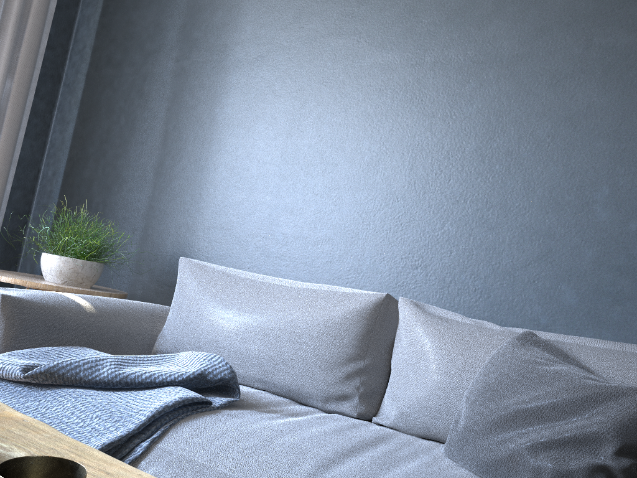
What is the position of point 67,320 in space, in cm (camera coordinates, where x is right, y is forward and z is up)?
(-79, 174, -23)

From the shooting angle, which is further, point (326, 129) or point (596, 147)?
point (326, 129)

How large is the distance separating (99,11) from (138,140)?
90cm

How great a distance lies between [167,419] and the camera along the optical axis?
1267 millimetres

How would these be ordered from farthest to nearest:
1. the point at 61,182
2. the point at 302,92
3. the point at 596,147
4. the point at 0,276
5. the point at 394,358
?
the point at 61,182 → the point at 302,92 → the point at 0,276 → the point at 596,147 → the point at 394,358

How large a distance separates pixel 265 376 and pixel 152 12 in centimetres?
209

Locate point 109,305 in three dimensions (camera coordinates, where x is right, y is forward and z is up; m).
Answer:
(-0.73, 1.93, -0.20)

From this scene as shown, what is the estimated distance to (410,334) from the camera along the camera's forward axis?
156 cm

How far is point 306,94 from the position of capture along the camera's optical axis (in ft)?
7.54

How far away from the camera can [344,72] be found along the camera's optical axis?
222 centimetres

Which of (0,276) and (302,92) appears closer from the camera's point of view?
(0,276)

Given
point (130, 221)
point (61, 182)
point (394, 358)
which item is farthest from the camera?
point (61, 182)

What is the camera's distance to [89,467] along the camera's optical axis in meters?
0.52

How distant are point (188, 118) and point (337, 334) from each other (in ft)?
4.74

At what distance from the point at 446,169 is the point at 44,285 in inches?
59.3

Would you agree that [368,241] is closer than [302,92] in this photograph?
Yes

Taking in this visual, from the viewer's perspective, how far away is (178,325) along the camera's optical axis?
1.91m

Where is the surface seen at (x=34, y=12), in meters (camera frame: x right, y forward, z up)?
(-1.39, 2.70, 1.15)

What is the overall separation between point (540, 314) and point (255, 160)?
1.29m

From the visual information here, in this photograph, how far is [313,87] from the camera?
2286 millimetres

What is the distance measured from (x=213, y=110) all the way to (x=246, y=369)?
131 cm

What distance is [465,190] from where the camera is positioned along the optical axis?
1.91 metres

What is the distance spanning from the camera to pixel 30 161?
118 inches
